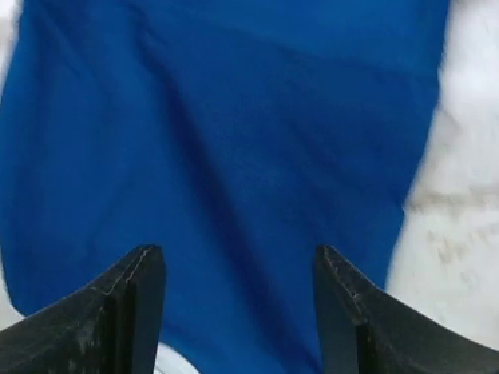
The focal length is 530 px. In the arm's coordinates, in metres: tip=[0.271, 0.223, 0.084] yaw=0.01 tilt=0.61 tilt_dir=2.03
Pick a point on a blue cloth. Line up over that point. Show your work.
Blue cloth: at (220, 100)
Where the gripper would land: (289, 190)
Error right in the picture ≈ -0.027 m
Error up in the picture ≈ 0.035 m
Picture right, in the arm's axes = (cos(yaw), sin(yaw)) = (cos(0.01), sin(0.01)) = (1.000, 0.010)
Picture up, in the arm's axes = (-sin(yaw), cos(yaw)) = (-0.010, 1.000)
Move = error right × picture right + error up × picture up = -0.027 × (1.000, 0.010) + 0.035 × (-0.010, 1.000) = (-0.027, 0.035) m
Goal = tip + move = (0.271, 0.223) + (-0.027, 0.035) = (0.244, 0.258) m
Distance to move = √((-0.027)² + 0.035²) = 0.044 m
Lined up before moving (within 0.02 m)? 0.044 ≥ 0.02, so no
